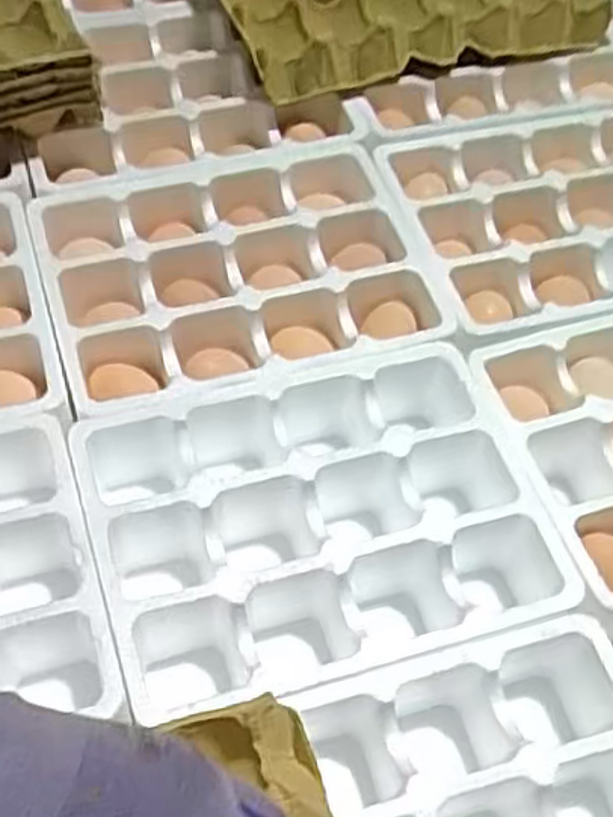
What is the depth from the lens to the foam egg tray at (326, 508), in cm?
53.3
